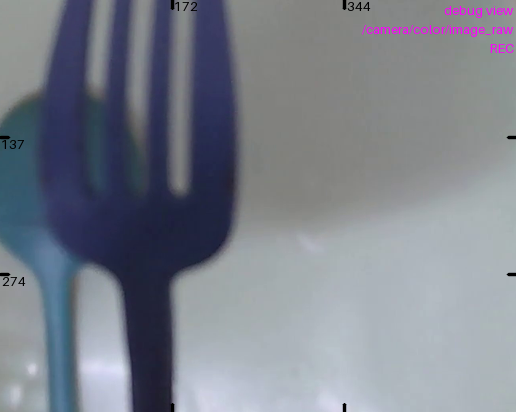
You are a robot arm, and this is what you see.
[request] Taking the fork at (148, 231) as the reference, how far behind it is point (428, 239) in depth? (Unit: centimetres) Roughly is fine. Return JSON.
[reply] {"estimate_cm": 8}
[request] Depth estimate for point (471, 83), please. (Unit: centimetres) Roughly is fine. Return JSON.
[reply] {"estimate_cm": 14}
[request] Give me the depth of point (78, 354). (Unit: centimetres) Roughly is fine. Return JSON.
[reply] {"estimate_cm": 14}
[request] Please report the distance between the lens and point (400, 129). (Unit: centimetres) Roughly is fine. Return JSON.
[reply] {"estimate_cm": 14}
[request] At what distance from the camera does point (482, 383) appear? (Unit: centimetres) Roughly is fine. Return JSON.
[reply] {"estimate_cm": 15}
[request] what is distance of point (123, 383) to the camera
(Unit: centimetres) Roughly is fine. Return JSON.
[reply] {"estimate_cm": 14}
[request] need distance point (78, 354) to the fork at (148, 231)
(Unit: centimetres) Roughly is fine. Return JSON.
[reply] {"estimate_cm": 9}
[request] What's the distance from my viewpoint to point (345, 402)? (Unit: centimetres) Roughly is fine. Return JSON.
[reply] {"estimate_cm": 15}
